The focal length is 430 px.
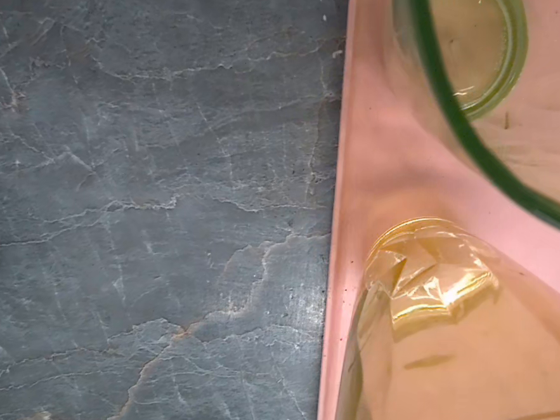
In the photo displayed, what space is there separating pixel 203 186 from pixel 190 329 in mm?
74

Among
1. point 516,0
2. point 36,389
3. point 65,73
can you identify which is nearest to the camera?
point 516,0

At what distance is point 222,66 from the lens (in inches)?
7.98

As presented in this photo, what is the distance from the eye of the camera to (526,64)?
181 mm

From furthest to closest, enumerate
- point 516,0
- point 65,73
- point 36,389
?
point 36,389 > point 65,73 > point 516,0

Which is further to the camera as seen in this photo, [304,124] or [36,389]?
[36,389]

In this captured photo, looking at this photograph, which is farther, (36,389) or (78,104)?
(36,389)

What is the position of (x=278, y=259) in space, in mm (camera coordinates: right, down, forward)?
(1, 24, 219)

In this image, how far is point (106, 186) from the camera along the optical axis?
0.222 meters

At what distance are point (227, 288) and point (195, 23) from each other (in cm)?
11.8

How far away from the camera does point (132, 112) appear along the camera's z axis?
0.697ft

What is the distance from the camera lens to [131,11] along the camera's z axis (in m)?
0.203

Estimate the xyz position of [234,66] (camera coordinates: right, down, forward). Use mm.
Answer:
(-18, -59, 202)

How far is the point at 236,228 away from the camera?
0.218 m

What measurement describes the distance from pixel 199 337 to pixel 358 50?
0.157m

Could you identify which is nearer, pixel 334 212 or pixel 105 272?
pixel 334 212

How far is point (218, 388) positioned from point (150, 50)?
0.165m

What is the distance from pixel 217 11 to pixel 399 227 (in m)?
0.122

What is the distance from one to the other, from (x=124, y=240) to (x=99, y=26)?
0.301 feet

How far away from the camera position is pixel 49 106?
0.711 ft

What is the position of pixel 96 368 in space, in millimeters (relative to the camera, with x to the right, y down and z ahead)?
(-100, 83, 246)

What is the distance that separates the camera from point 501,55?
0.181 metres

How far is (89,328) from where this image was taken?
0.791 ft
